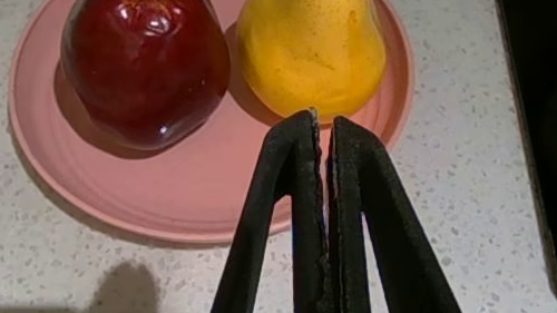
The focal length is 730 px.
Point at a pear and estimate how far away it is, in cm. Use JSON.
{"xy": [309, 31], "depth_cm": 32.0}
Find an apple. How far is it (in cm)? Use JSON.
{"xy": [145, 45], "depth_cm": 30.3}
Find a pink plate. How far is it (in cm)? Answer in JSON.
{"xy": [169, 195], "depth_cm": 35.2}
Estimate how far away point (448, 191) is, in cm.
36.2
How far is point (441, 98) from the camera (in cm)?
39.4
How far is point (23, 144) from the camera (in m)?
0.34
